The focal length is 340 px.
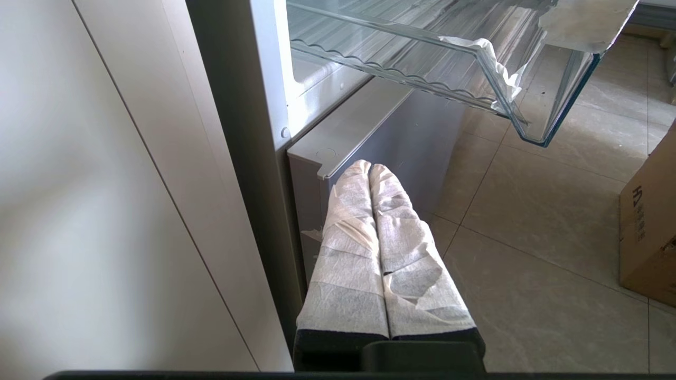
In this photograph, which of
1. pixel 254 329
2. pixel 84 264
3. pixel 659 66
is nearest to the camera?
pixel 84 264

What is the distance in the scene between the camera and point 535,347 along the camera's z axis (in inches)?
38.43

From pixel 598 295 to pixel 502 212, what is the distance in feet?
1.290

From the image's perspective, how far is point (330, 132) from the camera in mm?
370

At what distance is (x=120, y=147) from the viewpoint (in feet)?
0.758

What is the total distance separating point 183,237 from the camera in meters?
0.313

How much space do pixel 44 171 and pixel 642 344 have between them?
1365 mm

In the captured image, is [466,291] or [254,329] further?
[466,291]

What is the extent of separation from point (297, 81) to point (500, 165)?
54.86 inches

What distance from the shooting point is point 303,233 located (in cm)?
43.2

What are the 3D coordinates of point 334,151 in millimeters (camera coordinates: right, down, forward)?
(1, -45, 347)

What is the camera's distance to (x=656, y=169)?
1152 millimetres

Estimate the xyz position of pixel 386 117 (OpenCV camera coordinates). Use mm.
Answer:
(61, -90, 396)

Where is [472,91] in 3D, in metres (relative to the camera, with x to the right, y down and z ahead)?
(0.126, -0.095, 0.311)

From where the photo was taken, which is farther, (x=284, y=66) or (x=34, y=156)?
(x=284, y=66)

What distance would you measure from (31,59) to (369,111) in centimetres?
30.0

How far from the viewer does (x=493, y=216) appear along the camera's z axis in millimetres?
1310

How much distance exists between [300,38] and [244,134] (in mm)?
133

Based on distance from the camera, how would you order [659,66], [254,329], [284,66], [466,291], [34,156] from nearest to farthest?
[34,156]
[284,66]
[254,329]
[466,291]
[659,66]

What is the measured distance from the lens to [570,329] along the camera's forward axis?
1006mm

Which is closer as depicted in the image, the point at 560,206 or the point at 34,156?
the point at 34,156

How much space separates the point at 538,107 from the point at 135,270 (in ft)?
1.185

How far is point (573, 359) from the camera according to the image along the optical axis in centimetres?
95.1
